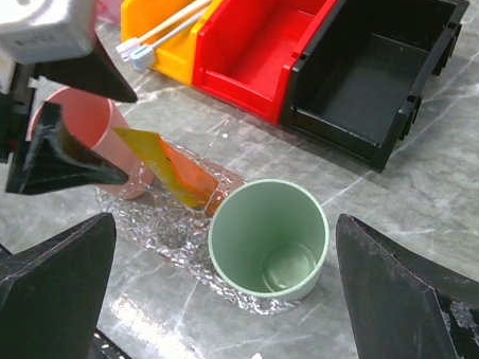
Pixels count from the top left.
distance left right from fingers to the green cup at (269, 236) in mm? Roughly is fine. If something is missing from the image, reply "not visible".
35 mm right.
